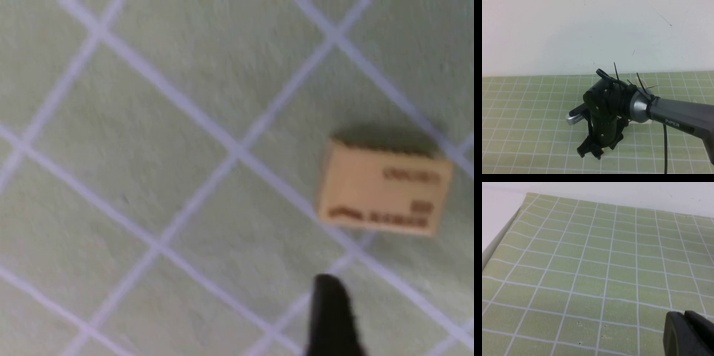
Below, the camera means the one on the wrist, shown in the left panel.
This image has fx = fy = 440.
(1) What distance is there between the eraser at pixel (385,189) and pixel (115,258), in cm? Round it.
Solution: Approx. 9 cm
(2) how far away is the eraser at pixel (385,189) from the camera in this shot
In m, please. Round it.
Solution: Approx. 0.13 m
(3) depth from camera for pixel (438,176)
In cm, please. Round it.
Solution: Approx. 13 cm
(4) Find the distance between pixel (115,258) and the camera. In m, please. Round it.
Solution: Approx. 0.15 m
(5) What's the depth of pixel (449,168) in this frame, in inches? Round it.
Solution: Approx. 5 in
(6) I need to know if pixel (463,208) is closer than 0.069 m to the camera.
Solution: No
